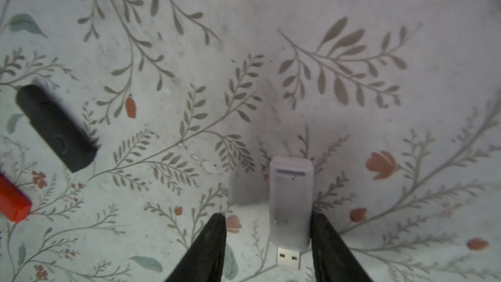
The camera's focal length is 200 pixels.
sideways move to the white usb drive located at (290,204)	right 0.4 inches
